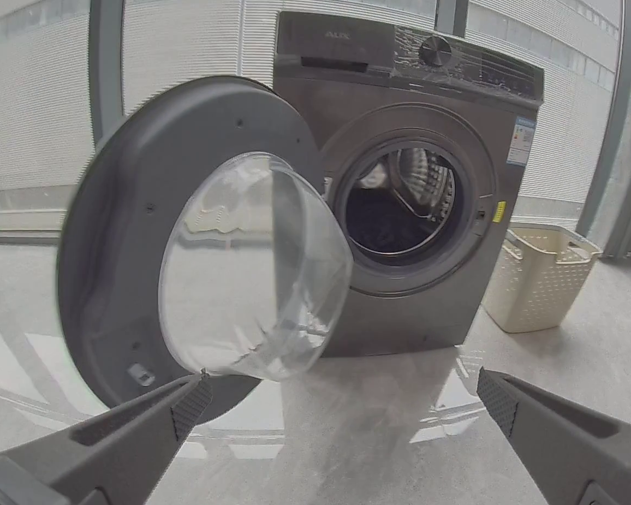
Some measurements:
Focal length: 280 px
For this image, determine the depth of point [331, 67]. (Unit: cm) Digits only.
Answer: 43.4
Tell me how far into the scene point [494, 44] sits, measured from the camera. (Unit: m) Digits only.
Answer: 0.950
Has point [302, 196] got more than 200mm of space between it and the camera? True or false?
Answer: True.
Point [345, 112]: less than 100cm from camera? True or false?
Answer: True.
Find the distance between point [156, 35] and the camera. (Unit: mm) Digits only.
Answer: 917
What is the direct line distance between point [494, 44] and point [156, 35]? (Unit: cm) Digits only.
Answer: 150.9
